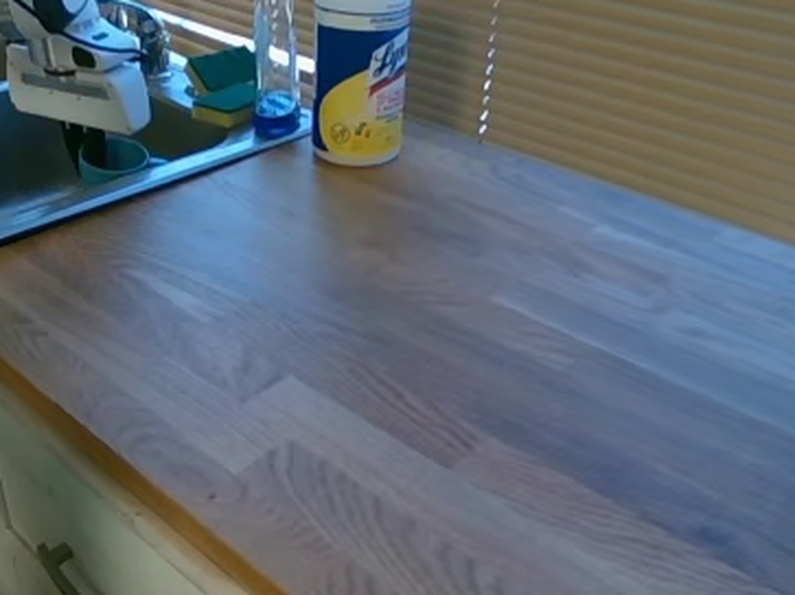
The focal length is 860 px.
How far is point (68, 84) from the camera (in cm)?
100.6
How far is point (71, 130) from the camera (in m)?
1.052
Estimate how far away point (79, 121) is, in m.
1.025
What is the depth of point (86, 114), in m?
1.011
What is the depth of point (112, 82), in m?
0.951
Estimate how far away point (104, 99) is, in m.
0.983
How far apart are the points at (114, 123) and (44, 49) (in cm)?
11.0
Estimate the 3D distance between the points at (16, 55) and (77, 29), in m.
0.121
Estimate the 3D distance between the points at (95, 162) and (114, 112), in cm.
10.0
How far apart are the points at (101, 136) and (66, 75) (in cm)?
9.3
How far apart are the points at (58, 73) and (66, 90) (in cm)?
2.9
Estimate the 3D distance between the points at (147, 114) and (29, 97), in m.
0.168
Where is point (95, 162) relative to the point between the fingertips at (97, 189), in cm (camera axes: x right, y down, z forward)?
0.6, -2.8, -3.7
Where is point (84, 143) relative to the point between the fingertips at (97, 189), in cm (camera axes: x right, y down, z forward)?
-0.5, -5.1, -4.8
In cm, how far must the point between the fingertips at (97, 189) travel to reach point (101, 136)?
7.7
